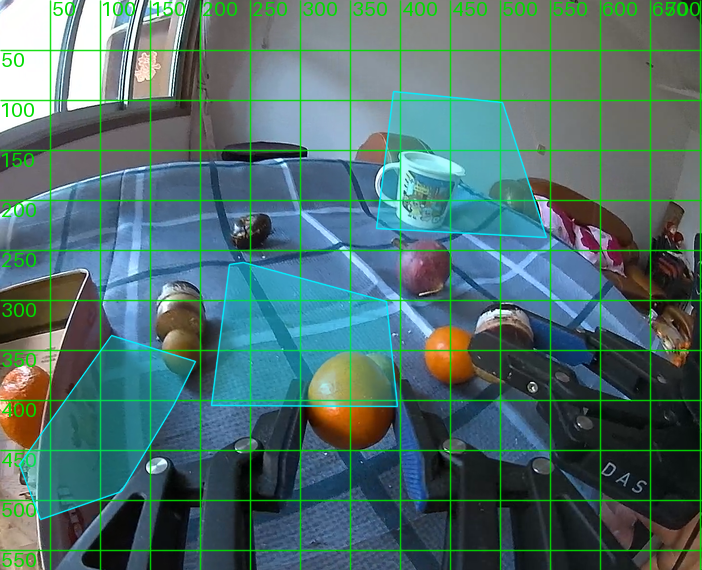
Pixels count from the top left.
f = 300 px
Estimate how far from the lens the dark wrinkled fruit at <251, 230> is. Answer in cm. Roughly 28.6 cm
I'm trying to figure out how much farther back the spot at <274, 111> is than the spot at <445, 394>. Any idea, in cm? Roughly 198.5 cm
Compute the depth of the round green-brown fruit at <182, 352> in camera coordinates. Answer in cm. Roughly 14.7 cm
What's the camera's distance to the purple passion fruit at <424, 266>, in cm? Roughly 24.8 cm
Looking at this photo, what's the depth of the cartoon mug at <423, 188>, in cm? Roughly 39.4 cm
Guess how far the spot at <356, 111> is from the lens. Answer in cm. Roughly 217.8 cm
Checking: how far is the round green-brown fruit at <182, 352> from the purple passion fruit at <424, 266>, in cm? Roughly 19.2 cm
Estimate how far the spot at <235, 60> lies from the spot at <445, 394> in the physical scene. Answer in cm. Roughly 276.5 cm
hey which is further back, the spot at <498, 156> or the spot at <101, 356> The spot at <498, 156>
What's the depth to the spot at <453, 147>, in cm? Roughly 230.9 cm
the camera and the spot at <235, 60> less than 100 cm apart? No
